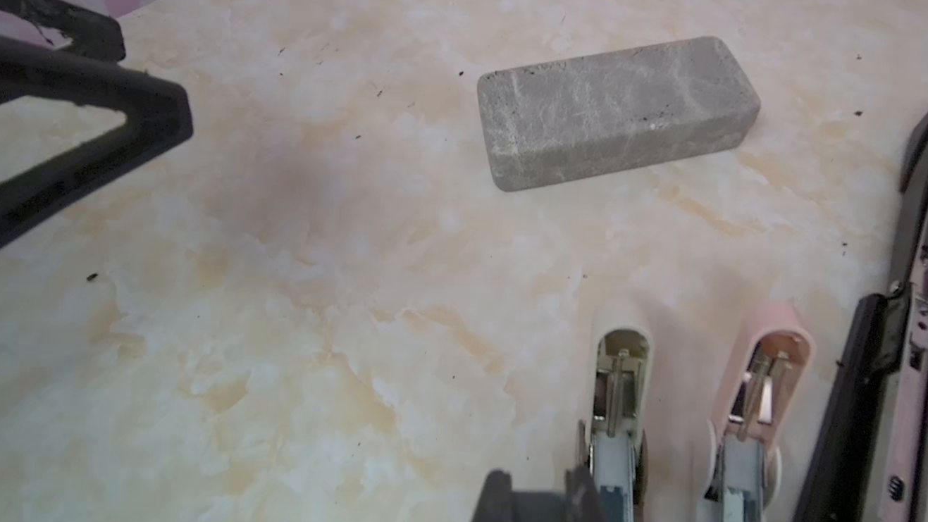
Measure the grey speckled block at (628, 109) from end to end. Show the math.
Actual size ≈ 15.8 cm
Endpoints: (484, 134), (752, 88)
Size in the image = √((752 - 484)² + (134 - 88)²) = 272 px
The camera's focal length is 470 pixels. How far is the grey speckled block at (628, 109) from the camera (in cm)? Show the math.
Distance = focal length × actual size / size in the image = 470 × 15.8 / 272 = 27.3 cm
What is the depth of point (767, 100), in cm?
32.1
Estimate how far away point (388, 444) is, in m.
0.214
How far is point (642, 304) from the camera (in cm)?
24.6
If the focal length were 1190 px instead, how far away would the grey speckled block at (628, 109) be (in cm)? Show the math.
Distance = focal length × actual size / size in the image = 1190 × 15.8 / 272 = 69.1 cm
